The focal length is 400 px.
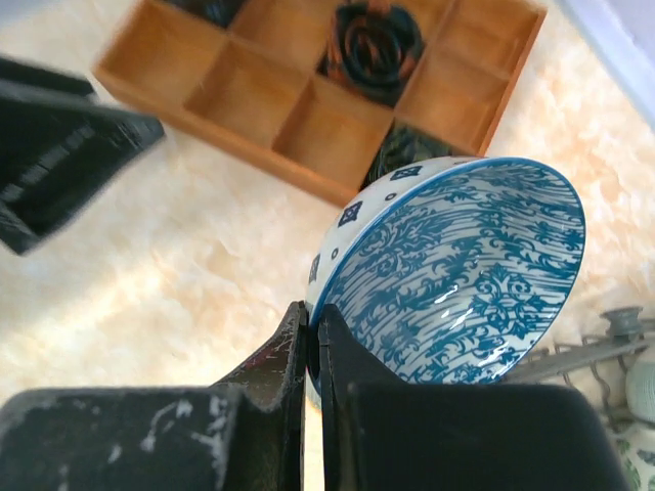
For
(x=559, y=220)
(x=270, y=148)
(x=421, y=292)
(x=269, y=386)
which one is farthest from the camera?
(x=270, y=148)

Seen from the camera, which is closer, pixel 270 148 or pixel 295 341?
pixel 295 341

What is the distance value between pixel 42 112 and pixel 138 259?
0.761 ft

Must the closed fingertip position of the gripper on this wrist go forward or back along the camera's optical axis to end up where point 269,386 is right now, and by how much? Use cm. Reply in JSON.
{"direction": "back", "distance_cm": 7.8}

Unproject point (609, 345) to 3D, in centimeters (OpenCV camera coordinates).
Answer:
(21.9, 7.5, 30.8)

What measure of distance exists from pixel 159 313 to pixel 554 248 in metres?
0.33

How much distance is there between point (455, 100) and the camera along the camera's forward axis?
0.41 meters

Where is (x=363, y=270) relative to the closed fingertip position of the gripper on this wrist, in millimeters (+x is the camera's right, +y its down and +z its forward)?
(18, -11, 13)

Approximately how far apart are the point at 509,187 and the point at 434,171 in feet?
0.17

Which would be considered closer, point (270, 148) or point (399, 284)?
point (399, 284)

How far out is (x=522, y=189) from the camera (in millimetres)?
154

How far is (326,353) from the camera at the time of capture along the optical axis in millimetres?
91

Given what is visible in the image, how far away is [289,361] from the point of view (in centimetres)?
8.6

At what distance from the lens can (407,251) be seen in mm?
170

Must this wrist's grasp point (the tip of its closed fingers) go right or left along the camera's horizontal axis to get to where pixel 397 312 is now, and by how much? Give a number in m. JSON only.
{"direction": "right", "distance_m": 0.035}

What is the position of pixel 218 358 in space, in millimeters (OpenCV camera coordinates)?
(-99, 99, 363)

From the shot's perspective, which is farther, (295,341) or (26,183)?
(26,183)

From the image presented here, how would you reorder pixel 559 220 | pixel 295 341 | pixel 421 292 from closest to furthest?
pixel 295 341
pixel 559 220
pixel 421 292

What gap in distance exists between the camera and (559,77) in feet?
1.41

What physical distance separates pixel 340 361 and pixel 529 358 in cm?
35.7

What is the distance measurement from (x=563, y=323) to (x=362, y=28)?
0.34 m

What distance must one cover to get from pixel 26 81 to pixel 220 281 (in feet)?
0.68

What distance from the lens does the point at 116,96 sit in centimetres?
38.2

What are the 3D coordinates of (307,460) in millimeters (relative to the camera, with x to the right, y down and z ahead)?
(-3, 32, 59)

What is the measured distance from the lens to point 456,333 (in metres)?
0.18

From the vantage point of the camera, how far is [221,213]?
0.39m

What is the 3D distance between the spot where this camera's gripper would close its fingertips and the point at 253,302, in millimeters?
235
